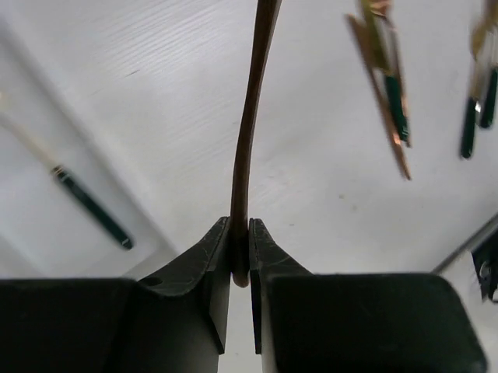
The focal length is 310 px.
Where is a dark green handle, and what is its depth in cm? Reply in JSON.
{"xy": [64, 179], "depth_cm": 23.8}
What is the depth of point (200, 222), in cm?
29.5
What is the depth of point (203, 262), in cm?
9.0
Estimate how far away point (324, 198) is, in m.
0.349
